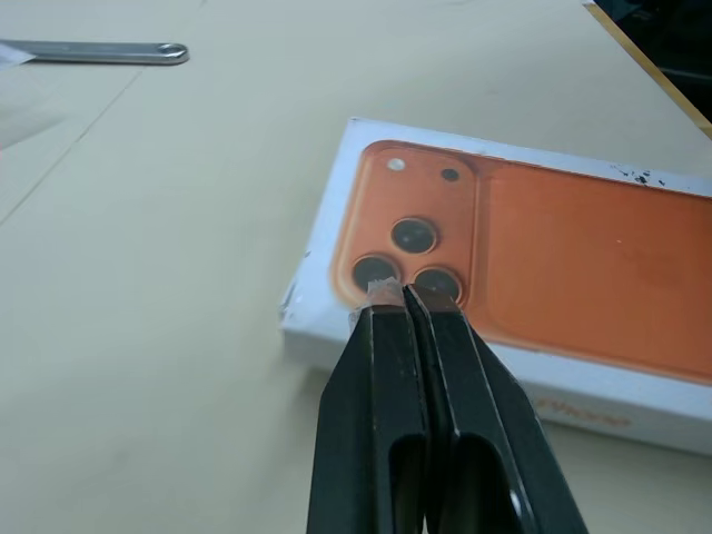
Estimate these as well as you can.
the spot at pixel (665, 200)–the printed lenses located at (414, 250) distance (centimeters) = 9.8
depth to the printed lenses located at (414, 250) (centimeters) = 13.9
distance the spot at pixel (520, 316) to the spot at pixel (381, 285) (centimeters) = 5.4
